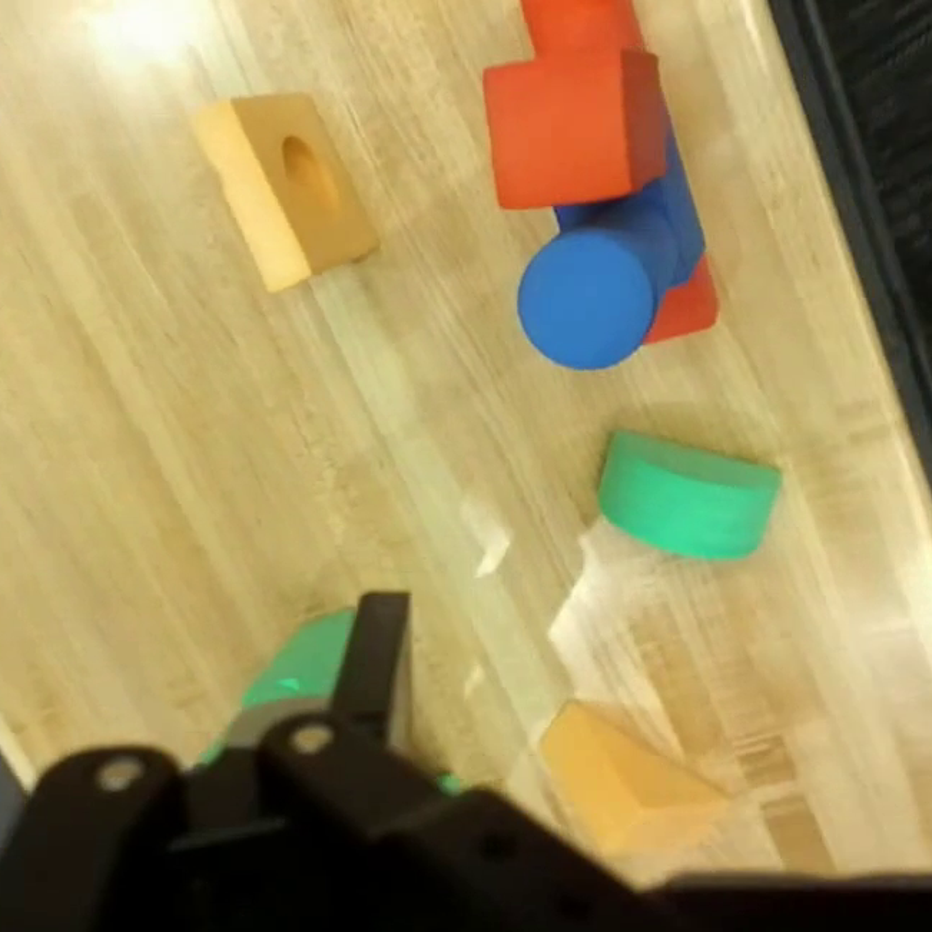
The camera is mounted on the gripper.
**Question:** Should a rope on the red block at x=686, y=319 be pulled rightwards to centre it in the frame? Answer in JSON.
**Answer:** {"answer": "no"}

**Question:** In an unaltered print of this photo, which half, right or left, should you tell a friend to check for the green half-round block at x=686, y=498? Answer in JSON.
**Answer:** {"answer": "right"}

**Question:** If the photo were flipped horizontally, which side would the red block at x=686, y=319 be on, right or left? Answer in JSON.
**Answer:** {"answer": "left"}

